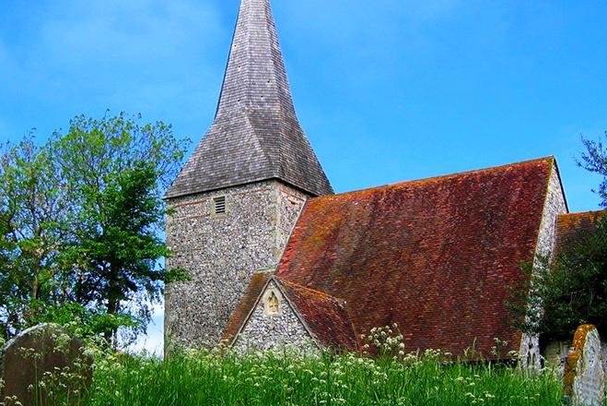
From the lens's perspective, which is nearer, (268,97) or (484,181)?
(484,181)

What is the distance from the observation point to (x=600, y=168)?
51.4 ft

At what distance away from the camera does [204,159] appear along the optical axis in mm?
24412

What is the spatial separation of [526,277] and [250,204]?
892 cm

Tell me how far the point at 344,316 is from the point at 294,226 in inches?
219

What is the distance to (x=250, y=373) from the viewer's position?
777 cm

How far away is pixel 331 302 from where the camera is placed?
58.0 ft

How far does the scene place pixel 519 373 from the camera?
31.6 feet

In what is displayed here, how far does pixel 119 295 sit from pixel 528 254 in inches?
456

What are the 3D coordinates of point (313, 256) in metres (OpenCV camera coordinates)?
(0.27, 1.45, 20.90)

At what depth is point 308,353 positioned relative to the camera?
43.5ft

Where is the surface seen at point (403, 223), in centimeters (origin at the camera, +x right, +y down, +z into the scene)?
(263, 55, 2068)

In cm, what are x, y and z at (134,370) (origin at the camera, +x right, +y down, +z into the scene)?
(-156, 154, 705)

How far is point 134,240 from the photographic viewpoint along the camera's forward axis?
21.3 metres

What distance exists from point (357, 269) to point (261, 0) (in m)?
11.7

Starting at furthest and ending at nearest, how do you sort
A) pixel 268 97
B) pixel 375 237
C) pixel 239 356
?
1. pixel 268 97
2. pixel 375 237
3. pixel 239 356

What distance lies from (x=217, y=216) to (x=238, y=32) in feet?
23.0

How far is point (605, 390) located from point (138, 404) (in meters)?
5.69

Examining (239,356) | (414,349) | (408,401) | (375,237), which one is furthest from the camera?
(375,237)

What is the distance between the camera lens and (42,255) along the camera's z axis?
26443mm

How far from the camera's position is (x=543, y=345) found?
1690cm

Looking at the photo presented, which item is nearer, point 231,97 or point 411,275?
point 411,275
